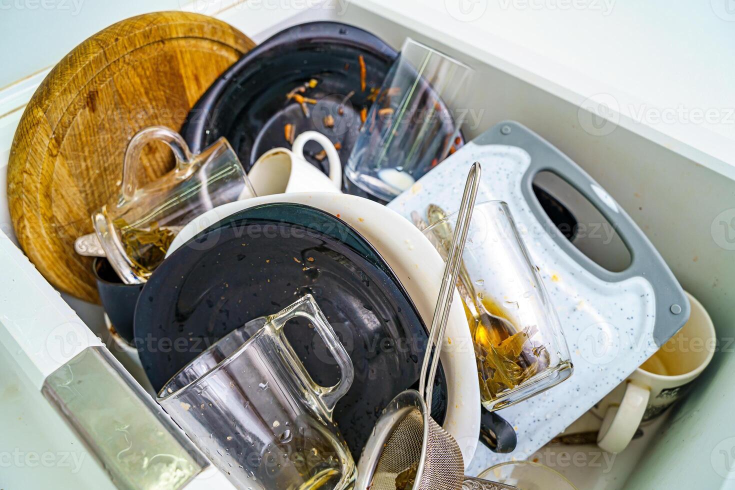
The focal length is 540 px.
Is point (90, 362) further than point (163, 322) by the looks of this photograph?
No

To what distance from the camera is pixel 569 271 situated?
0.55 m

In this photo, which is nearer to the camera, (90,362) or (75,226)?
(90,362)

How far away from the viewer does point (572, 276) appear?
55 centimetres

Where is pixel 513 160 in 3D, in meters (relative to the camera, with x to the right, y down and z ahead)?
(0.16, -0.09, 0.60)

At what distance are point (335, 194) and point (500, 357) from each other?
19 cm

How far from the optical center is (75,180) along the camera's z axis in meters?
0.55

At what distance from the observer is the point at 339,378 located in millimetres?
457

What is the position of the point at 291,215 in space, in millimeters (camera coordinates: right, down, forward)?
(-58, -23, 411)

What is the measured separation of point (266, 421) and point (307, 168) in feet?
0.78

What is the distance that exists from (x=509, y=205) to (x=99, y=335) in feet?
1.62

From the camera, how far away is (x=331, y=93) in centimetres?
71

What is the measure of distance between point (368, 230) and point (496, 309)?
0.12m

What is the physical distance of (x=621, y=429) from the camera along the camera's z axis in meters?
0.54

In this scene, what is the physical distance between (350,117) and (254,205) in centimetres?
30

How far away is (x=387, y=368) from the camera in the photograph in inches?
17.5

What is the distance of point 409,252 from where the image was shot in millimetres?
418

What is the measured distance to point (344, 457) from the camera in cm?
43

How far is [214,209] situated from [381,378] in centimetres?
20

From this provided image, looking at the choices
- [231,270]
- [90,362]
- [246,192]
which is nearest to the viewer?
[90,362]

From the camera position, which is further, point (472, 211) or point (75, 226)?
point (75, 226)

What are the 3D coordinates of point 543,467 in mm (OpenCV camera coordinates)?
(159, 201, 491)

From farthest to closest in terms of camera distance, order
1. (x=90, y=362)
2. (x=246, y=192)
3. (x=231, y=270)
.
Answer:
(x=246, y=192) → (x=231, y=270) → (x=90, y=362)
